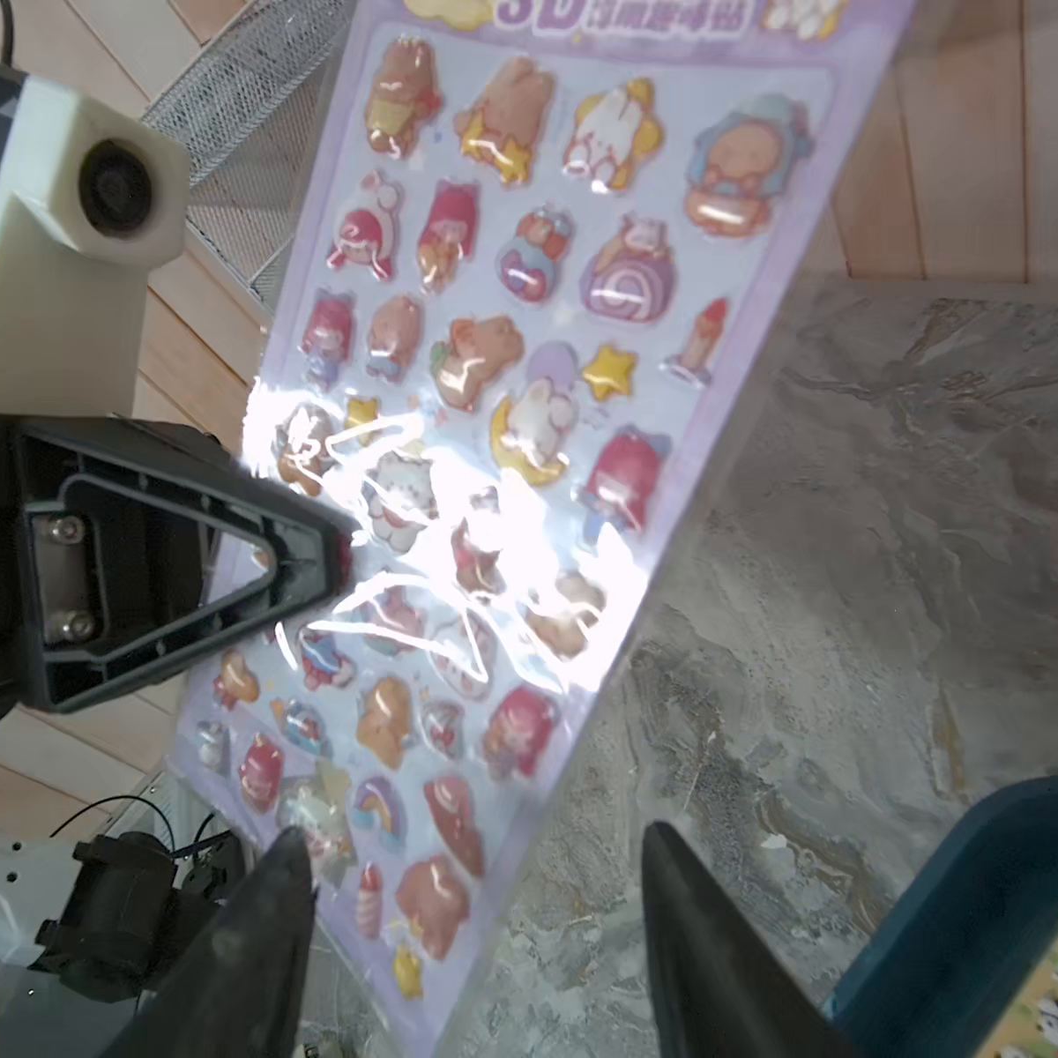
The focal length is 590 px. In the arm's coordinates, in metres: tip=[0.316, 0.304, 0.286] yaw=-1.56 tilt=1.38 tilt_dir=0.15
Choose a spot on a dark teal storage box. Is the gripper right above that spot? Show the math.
Dark teal storage box: at (1043, 824)
Going straight down, the gripper lands at: (515, 879)
Error right in the picture ~ 0.099 m
Error up in the picture ~ 0.063 m
Picture right, in the arm's axes = (cos(yaw), sin(yaw)) = (cos(-1.56), sin(-1.56)) = (0.011, -1.000)
Picture up, in the arm's axes = (-sin(yaw), cos(yaw)) = (1.000, 0.011)
Move = error right * picture right + error up * picture up = 0.099 * (0.011, -1.000) + 0.063 * (1.000, 0.011) = (0.064, -0.098) m
New position = tip + move = (0.316, 0.304) + (0.064, -0.098) = (0.380, 0.206) m
Length of the move = sqrt(0.064**2 + (-0.098)**2) = 0.117 m
Lined up (within 0.02 m)? 0.117 >= 0.02, so no
